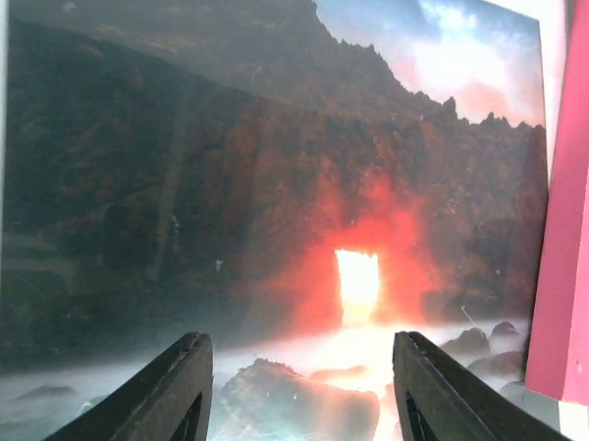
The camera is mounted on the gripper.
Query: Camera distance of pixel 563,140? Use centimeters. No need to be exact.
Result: 22
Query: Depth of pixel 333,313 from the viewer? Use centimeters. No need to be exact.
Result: 16
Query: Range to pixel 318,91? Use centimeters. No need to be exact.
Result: 16
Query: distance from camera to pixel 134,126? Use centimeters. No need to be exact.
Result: 13
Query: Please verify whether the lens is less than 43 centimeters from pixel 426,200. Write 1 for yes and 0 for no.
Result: 1
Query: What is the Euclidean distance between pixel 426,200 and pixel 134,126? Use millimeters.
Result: 130
